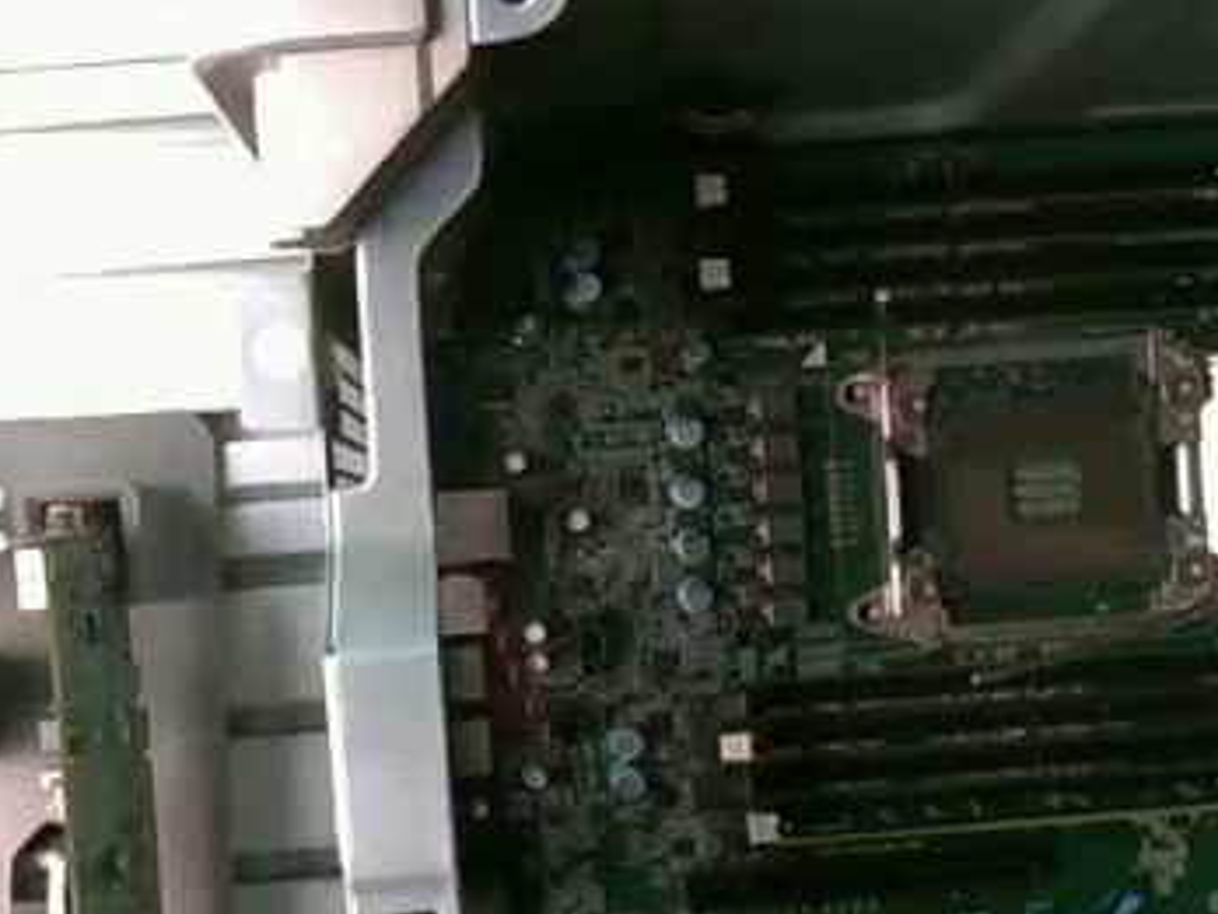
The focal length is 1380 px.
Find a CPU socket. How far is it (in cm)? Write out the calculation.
Pixel: (1044, 464)
Opposite edges: (883, 501), (1197, 480)
Size in the image = √((1197 - 883)² + (501 - 480)²) = 315 px
Actual size ≈ 8.1 cm
Depth = focal length · actual size / size in the image = 1380 · 8.1 / 315 = 35.5 cm
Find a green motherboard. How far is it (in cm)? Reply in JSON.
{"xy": [1020, 660], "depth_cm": 35.2}
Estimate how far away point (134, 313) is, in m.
0.367
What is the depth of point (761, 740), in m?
0.343
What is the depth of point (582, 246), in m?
0.344
